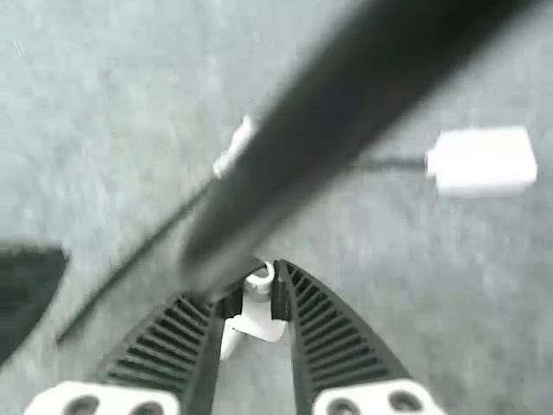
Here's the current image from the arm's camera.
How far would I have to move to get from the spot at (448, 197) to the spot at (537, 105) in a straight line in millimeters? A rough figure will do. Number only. 91
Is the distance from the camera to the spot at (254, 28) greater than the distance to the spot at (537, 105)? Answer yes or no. Yes
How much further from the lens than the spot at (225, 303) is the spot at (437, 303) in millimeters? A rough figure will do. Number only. 100
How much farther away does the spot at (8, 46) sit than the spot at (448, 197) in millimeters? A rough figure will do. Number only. 77
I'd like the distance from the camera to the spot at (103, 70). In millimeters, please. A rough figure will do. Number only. 292
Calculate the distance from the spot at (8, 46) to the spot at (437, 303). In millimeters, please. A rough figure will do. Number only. 368
